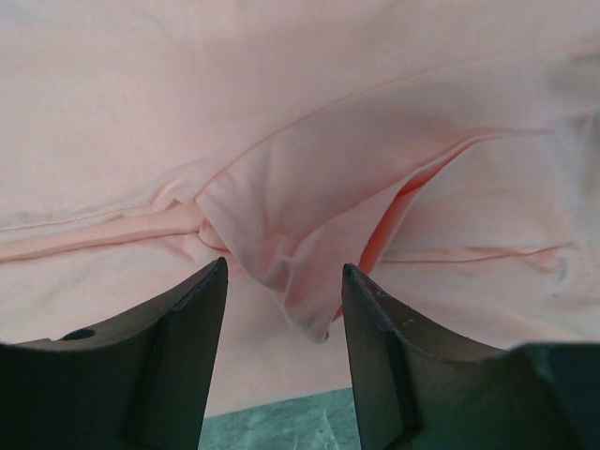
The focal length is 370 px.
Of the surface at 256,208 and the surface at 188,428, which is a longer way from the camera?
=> That's the surface at 256,208.
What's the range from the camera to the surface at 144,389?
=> Roughly 0.073 m from the viewpoint.
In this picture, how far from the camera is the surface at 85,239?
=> Depth: 0.176 m.
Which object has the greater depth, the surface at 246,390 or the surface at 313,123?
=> The surface at 246,390, I'd say.
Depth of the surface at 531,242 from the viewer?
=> The depth is 0.218 m.
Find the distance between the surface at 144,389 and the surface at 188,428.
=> About 0.038 m.
